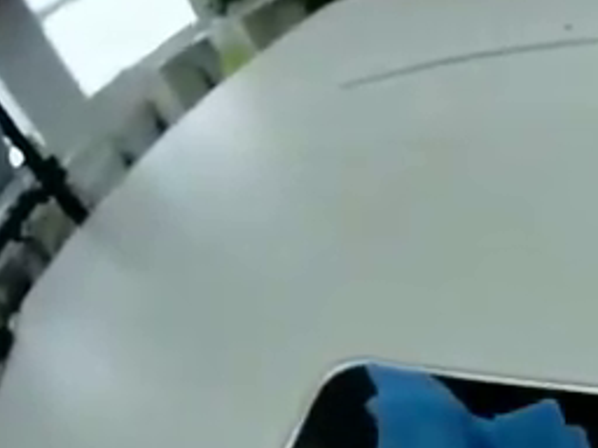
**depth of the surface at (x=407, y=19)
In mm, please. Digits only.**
613

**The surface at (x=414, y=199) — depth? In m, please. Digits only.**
0.261

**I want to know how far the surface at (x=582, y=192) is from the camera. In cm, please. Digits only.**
19.6

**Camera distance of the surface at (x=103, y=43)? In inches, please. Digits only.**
178.0

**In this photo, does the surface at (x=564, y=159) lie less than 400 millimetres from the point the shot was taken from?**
yes

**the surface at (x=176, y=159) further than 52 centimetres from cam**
yes

